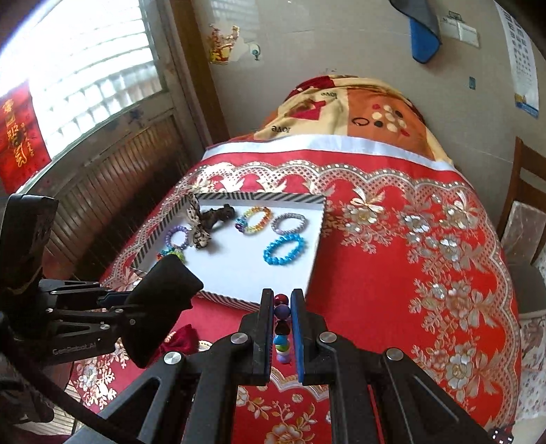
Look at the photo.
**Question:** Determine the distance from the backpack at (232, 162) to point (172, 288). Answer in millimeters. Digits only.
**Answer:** not found

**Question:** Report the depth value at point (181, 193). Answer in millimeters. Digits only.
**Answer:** 576

